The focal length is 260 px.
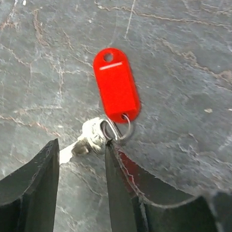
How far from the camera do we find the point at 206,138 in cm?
15.4

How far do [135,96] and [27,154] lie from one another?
0.267ft

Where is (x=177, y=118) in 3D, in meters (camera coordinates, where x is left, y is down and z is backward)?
(-0.036, 0.001, -0.158)

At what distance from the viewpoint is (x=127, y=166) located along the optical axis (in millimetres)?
103

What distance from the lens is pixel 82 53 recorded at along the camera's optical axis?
0.172 meters

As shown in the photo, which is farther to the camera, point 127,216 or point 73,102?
point 73,102

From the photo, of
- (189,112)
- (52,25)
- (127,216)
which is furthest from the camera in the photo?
(52,25)

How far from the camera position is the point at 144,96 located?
0.163 m

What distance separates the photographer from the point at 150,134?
0.160m

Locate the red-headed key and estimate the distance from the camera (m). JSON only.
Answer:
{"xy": [116, 85], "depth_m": 0.161}

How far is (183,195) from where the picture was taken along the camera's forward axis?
2.98 inches

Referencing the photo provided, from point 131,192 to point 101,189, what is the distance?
0.088 metres

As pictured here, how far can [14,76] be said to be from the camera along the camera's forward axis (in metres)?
0.179

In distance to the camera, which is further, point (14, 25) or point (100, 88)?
point (14, 25)

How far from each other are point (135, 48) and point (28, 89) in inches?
3.05

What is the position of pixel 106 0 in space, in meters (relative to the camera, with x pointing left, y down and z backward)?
(0.007, -0.077, -0.174)

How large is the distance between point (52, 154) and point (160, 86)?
80 mm

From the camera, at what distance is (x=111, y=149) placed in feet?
0.417
